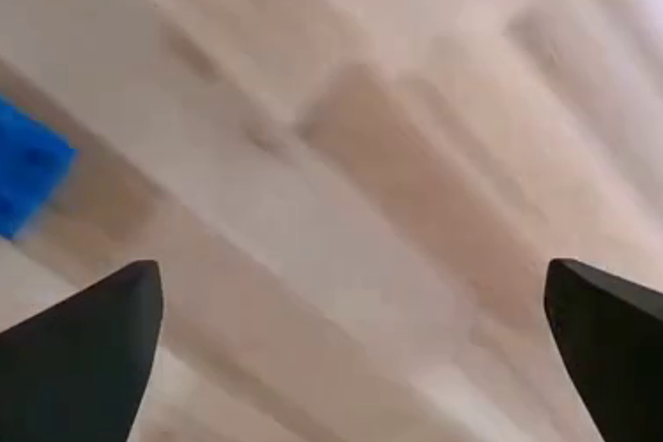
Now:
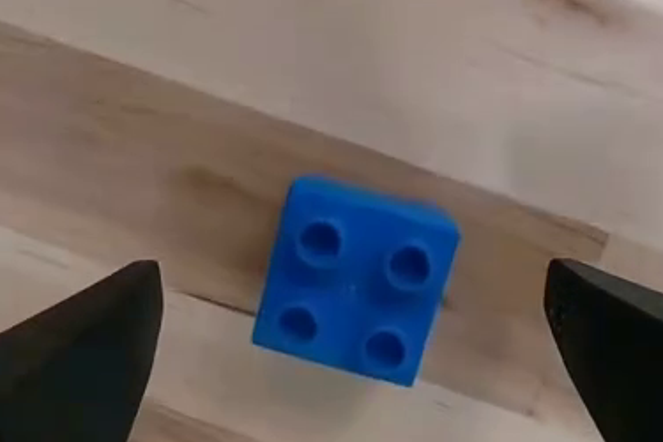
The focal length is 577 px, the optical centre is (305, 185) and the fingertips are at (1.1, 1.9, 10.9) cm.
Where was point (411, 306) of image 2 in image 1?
[31, 189]
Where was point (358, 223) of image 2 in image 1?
[14, 128]
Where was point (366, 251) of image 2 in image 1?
[13, 145]
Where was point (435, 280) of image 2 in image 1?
[53, 177]
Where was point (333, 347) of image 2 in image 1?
out of view
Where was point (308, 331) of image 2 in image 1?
out of view
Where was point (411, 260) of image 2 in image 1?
[44, 159]
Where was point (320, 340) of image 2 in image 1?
out of view
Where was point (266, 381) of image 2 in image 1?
out of view
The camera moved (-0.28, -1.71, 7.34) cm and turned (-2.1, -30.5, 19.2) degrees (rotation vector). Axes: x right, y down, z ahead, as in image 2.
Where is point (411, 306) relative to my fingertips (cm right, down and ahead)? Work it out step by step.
Same point in image 1: (31, 189)
Lens distortion: small
Corrected for the turn = (31, 189) rotated by (2.1, 30.5, -19.2) degrees = (363, 201)
Shift in y = 201 - 306 = -105 px
Pixels from centre = 201 - 185 = 16 px
Depth = (focal length × move down - pixels from centre × move ahead) / shift = (577 × (-1.71) - 16 × 7.34) / (-105) = (-986.67 - 117.44) / (-105) = -1104.11 / (-105) = 10.5 cm
Right of the camera = (x - centre x) × depth / focal length = (411 - 305) × 10.5 / 577 = 1.9 cm
Down from the camera = (y - centre y) × depth / focal length = (306 - 185) × 10.5 / 577 = 2.2 cm
From the fingertips = (right, down, depth) - fingertips = (1.9, 2.2, 10.5) - (1.1, 1.9, 10.9) = (0.8, 0.3, -0.4) cm
Between the fingers? yes
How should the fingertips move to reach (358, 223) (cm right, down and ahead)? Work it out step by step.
Same point in image 1: (14, 128)
Lens distortion: small
Corrected for the turn = (14, 128) rotated by (2.1, 30.5, -19.2) degrees = (332, 154)
Shift in y = 154 - 223 = -69 px
Pixels from centre = 154 - 185 = -31 px
Depth = (focal length × move down - pixels from centre × move ahead) / shift = (577 × (-1.71) - (-31) × 7.34) / (-69) = (-986.67 - (-227.54)) / (-69) = -759.13 / (-69) = 11.0 cm
Right of the camera = (x - centre x) × depth / focal length = (358 - 305) × 11.0 / 577 = 1.0 cm
Down from the camera = (y - centre y) × depth / focal length = (223 - 185) × 11.0 / 577 = 0.7 cm
From the fingertips = (right, down, depth) - fingertips = (1.0, 0.7, 11.0) - (1.1, 1.9, 10.9) = (-0.1, -1.2, 0.1) cm
Between the fingers? maybe
